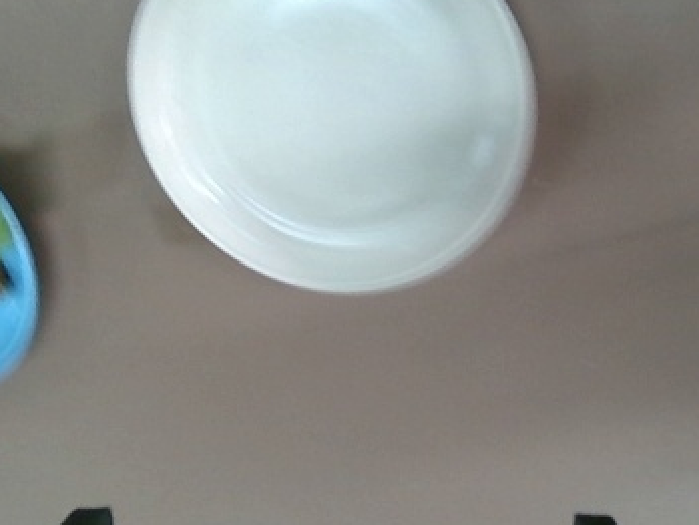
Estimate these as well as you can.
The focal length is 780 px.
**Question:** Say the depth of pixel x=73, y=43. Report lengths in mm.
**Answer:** Roughly 418 millimeters from the viewpoint.

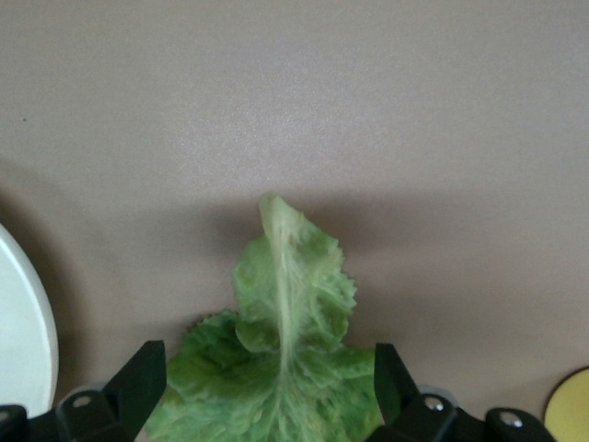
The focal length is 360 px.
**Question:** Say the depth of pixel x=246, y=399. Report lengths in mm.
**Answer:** Roughly 175 millimeters from the viewpoint.

